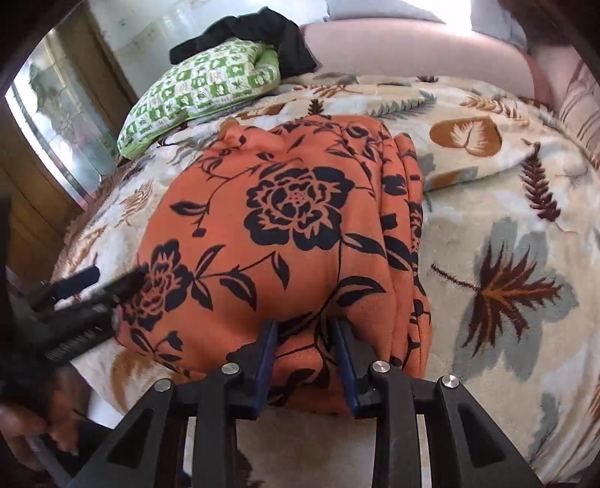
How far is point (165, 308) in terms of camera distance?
0.13 meters

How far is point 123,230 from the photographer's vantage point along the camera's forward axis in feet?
0.92

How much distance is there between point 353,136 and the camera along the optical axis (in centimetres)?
18.2

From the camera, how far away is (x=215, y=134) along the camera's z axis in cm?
41.2

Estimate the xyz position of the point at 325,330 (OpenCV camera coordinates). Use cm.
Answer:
(1.1, 3.5, 11.6)

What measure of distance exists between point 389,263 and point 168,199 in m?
0.18

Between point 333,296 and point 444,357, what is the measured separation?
0.09 meters

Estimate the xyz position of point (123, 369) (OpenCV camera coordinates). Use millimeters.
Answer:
(-189, 110, 167)

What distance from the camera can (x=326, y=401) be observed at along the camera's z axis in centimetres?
10.6

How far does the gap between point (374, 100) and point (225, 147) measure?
0.968 ft

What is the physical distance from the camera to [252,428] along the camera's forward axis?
4.89 inches

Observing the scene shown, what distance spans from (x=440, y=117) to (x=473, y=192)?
19.6 centimetres

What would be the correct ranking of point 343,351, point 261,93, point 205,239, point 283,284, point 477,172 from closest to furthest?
point 343,351
point 283,284
point 205,239
point 477,172
point 261,93

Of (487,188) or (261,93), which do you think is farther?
(261,93)

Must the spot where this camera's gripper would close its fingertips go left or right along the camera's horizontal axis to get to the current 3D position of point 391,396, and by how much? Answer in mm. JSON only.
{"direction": "right", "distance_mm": 27}

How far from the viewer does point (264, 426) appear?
0.407 feet

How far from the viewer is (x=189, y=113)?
0.45 metres

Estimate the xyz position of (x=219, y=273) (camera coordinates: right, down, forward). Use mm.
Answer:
(-50, 6, 129)

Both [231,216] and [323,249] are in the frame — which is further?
[231,216]

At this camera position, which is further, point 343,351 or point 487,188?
point 487,188

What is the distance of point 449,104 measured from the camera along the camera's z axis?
0.30m

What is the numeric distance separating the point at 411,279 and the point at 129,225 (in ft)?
1.26

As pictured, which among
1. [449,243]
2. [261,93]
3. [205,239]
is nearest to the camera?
[205,239]

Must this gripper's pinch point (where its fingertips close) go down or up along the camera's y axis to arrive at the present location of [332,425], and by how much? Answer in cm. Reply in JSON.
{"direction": "down", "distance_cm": 6.3}

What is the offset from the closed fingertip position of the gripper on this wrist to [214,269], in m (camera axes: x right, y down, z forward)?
(-0.055, -0.033, 0.003)

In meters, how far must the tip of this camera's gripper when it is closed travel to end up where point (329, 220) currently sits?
0.06

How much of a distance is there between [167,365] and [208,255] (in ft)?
0.27
